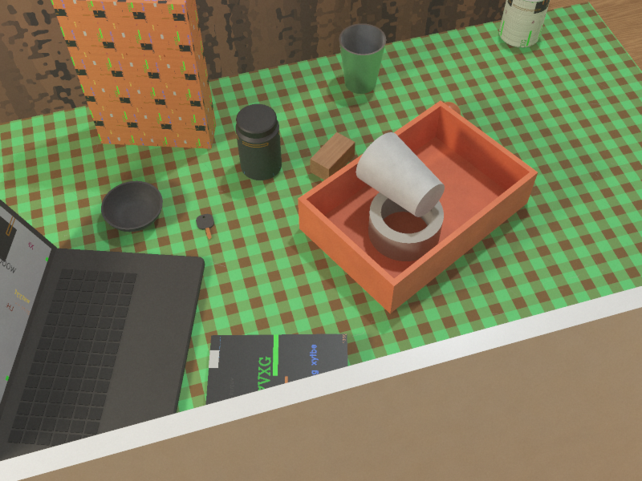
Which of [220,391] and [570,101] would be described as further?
[570,101]

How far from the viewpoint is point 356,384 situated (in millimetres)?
668

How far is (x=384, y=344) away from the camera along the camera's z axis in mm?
1084

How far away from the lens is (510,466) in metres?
1.033

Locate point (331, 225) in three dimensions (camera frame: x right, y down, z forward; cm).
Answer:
(1.5, -2.1, 110.9)

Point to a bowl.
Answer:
[132, 206]

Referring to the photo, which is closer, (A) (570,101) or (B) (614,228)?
(B) (614,228)

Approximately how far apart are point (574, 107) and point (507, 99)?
0.115 metres

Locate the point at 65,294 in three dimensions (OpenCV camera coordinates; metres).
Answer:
(-0.367, 0.078, 1.119)

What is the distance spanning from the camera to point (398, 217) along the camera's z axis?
1205 mm

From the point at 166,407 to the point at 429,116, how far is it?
602 millimetres

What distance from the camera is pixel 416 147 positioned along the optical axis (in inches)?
50.30

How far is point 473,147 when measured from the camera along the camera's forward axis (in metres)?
1.237

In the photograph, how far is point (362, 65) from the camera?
129.7 cm

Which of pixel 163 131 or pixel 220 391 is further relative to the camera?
pixel 163 131

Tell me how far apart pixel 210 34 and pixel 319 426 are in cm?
111.9

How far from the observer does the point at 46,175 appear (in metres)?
1.261

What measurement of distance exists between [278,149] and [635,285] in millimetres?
570
